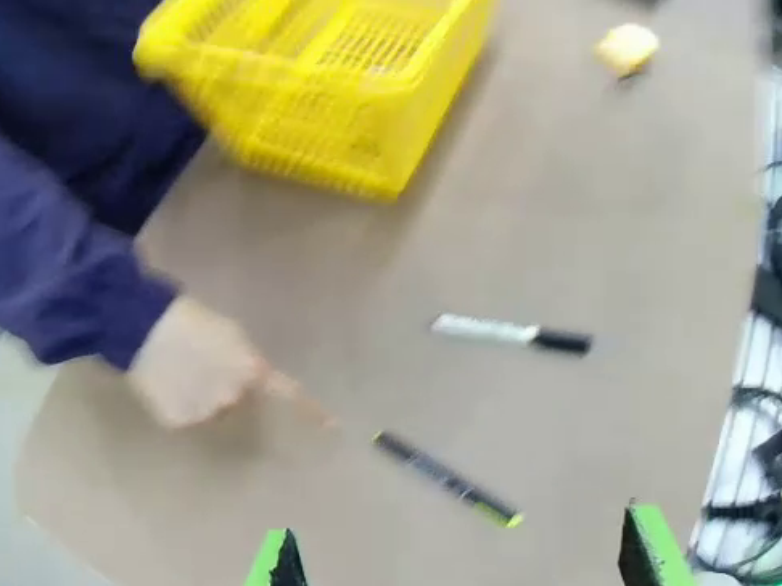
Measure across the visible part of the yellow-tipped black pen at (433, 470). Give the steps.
Real size ~ 13.6 cm
Edges: (377, 435), (518, 524)
Apparent size = sqrt((518 - 377)**2 + (524 - 435)**2) = 167 px
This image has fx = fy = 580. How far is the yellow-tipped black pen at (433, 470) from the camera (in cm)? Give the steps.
Depth = focal length * real size / apparent size = 580 * 13.6 / 167 = 47.2 cm
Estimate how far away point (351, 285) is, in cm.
52.5
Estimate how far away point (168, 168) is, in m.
0.641
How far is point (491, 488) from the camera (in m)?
0.459
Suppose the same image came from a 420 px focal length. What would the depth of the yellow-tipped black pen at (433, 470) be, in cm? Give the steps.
Depth = focal length * real size / apparent size = 420 * 13.6 / 167 = 34.2 cm
